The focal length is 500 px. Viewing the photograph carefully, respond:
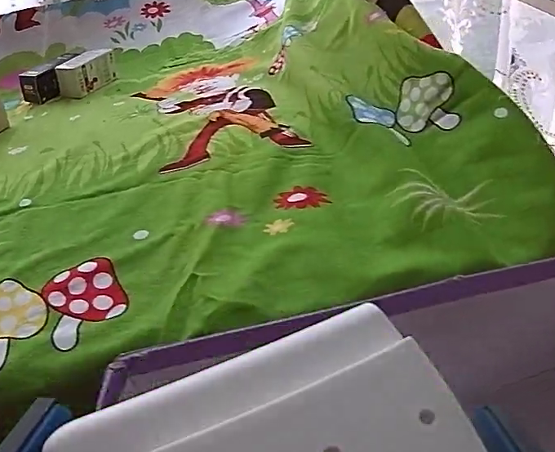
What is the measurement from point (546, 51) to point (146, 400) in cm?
101.0

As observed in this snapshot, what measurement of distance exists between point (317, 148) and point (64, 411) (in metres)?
0.314

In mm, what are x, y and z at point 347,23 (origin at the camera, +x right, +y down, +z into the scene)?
(70, -204, 473)

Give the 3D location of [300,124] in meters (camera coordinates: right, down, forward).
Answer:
(0.020, -0.088, 0.430)

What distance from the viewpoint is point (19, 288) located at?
284mm

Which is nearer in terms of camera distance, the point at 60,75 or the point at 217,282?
the point at 217,282

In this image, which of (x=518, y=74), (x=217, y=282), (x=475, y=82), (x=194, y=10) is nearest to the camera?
(x=217, y=282)

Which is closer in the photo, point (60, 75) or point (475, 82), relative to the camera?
point (475, 82)

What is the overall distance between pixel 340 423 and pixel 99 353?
0.184 metres

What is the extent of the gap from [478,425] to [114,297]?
22.2 centimetres

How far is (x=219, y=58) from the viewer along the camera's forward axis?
606 mm

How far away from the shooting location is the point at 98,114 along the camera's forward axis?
1.648 feet

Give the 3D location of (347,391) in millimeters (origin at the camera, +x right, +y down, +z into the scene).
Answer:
(14, 32, 92)

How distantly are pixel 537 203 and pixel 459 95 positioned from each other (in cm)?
11.2

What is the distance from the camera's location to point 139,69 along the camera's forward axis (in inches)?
24.17

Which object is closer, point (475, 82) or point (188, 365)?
point (188, 365)

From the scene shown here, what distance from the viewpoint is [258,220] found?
316 mm

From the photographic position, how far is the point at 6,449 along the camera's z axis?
0.083 meters

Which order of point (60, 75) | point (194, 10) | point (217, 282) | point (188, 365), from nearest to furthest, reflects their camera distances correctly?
point (188, 365) → point (217, 282) → point (60, 75) → point (194, 10)

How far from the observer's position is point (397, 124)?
38.9cm

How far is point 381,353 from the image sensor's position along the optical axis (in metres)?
0.098

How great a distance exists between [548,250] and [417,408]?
0.749 ft

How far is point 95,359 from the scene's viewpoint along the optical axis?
237mm
